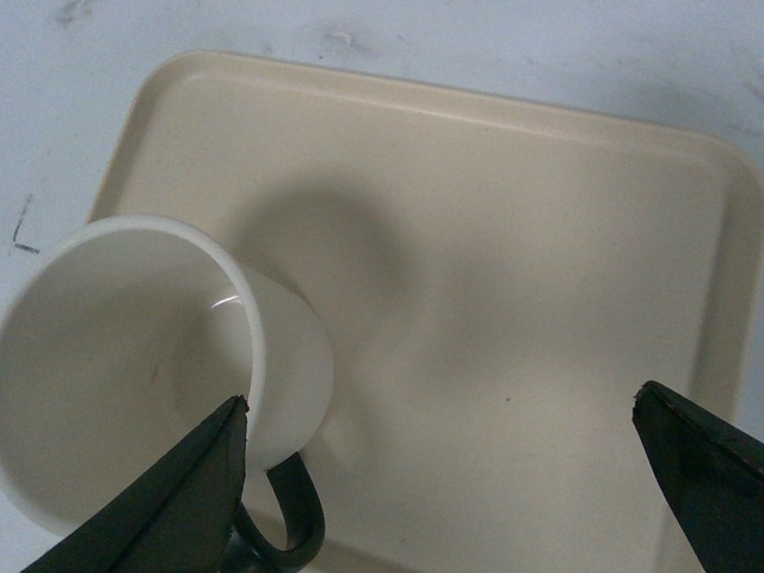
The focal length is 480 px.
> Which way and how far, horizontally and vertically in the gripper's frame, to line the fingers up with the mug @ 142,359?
left: 11.8 cm and down: 6.5 cm
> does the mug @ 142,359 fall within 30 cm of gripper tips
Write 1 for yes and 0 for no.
1
